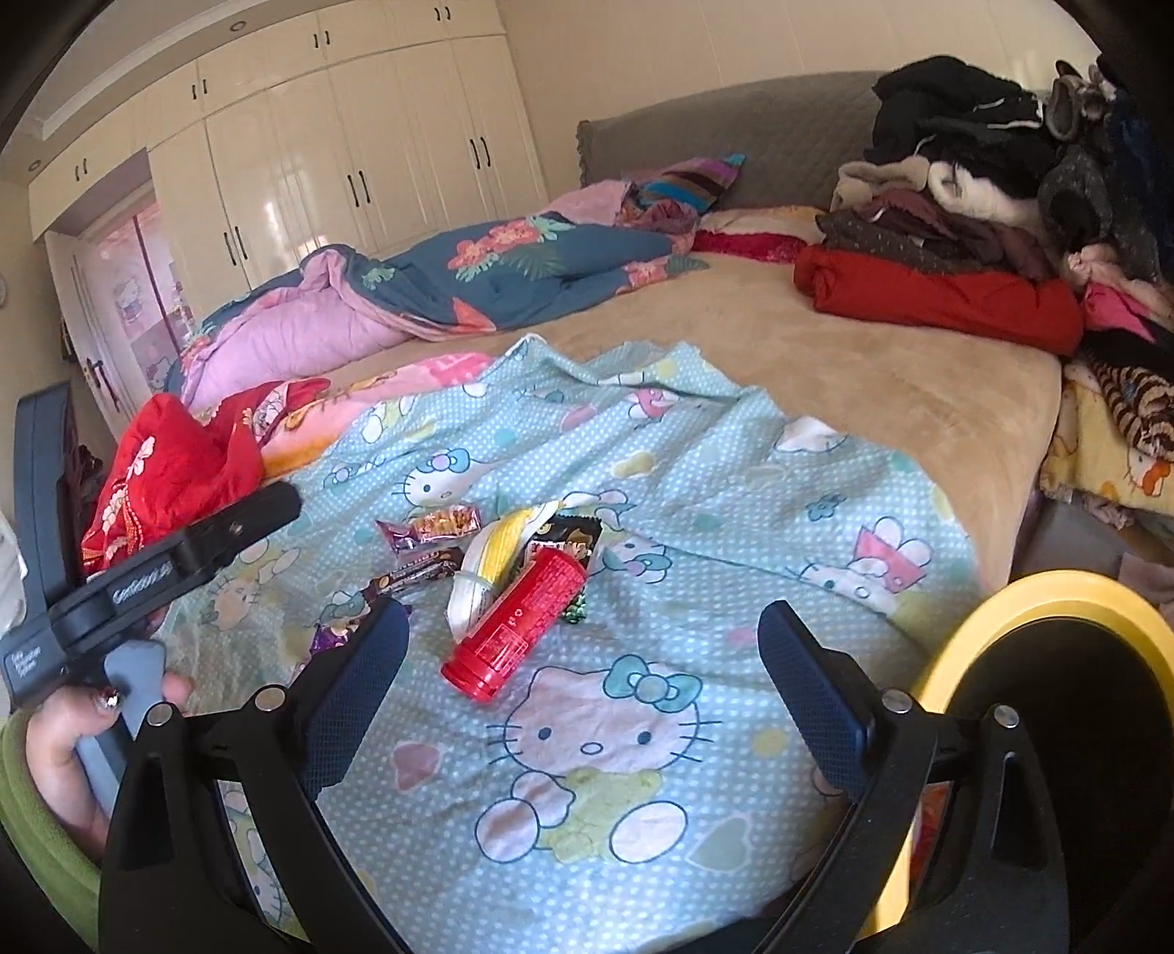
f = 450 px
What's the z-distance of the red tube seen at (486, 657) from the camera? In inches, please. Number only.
8.5

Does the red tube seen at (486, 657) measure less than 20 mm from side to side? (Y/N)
N

